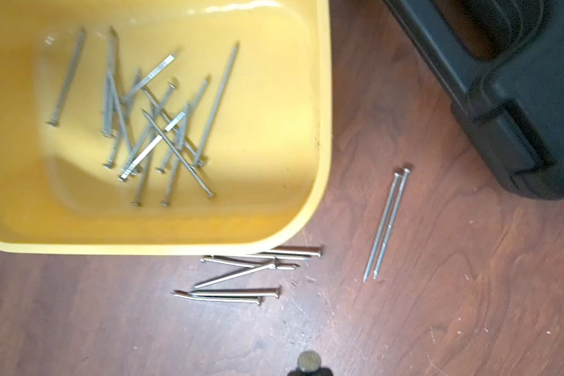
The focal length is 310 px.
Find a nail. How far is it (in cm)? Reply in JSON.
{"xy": [80, 39], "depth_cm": 21.9}
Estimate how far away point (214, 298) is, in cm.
23.3
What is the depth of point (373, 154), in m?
0.205
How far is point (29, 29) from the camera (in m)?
0.220
